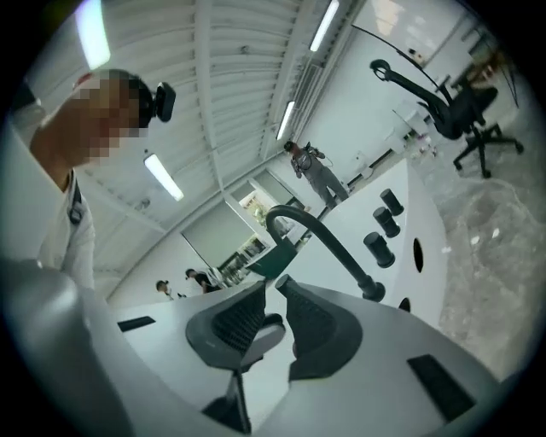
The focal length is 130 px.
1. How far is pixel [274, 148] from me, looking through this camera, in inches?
161.4 inches
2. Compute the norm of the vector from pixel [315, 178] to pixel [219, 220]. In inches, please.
106.5 inches
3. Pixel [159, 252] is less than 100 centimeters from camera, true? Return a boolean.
False
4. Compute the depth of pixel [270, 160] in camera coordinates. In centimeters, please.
433.9 centimeters
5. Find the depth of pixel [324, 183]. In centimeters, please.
201.2 centimeters
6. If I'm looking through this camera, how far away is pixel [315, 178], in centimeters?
202.8 centimeters
